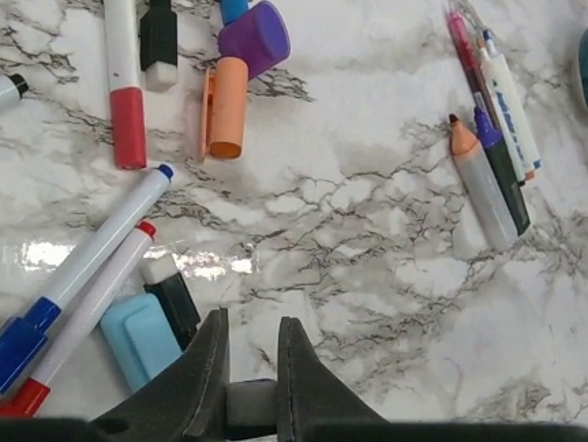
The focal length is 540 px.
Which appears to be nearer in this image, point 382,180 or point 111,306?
point 111,306

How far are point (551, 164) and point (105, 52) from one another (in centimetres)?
38.4

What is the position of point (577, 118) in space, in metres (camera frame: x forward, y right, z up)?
(0.506, 0.263, 0.095)

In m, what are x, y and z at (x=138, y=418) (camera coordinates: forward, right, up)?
(0.077, -0.023, -0.029)

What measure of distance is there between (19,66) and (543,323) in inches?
15.72

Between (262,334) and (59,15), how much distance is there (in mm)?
157

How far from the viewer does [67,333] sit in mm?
185

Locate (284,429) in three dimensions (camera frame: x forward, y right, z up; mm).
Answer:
(73, -1, -29)

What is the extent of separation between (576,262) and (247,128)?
354mm

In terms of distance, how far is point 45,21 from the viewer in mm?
204

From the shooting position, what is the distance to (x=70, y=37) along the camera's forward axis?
0.686 ft

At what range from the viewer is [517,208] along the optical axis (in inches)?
15.34

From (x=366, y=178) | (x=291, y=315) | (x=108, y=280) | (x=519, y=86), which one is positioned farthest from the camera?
(x=519, y=86)

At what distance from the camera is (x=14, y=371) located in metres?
0.169

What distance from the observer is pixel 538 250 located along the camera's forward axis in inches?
16.93

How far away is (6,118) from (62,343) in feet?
0.271

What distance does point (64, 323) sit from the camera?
19.0 centimetres

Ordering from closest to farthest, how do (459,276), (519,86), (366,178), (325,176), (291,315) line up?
(291,315) → (325,176) → (366,178) → (459,276) → (519,86)

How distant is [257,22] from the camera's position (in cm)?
23.3

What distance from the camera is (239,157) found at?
0.253m

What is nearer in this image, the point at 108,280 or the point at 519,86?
the point at 108,280

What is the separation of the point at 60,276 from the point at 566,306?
41.4 centimetres

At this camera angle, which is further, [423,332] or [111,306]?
[423,332]
